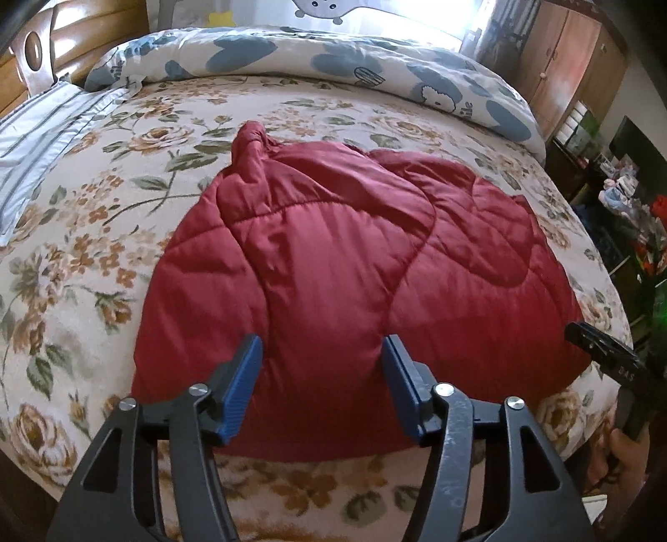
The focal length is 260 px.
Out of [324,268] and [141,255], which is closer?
[324,268]

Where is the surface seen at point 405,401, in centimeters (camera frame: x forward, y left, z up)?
(7.7, -2.9, -4.4)

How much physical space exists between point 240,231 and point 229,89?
2.089 feet

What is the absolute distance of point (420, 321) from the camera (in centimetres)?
14.6

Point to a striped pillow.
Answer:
(38, 142)

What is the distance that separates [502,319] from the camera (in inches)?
6.01

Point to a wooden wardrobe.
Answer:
[575,67]

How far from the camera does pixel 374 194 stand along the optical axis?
200 mm

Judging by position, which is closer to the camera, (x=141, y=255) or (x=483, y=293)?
(x=483, y=293)

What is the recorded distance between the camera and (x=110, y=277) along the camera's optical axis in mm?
222

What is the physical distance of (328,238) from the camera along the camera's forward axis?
6.66 inches

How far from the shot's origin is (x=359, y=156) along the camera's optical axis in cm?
24.9

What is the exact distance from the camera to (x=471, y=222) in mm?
210

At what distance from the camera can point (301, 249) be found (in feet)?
0.53

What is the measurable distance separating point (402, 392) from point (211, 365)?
9.2 cm

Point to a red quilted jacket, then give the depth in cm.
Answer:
(342, 250), 16.4 cm

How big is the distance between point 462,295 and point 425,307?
0.04m

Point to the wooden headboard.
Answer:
(25, 54)

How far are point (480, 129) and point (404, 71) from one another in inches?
14.85

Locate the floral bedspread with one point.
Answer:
(84,259)

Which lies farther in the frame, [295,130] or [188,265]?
[295,130]

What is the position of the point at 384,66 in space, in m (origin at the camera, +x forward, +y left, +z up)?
(0.620, -0.207, 0.670)
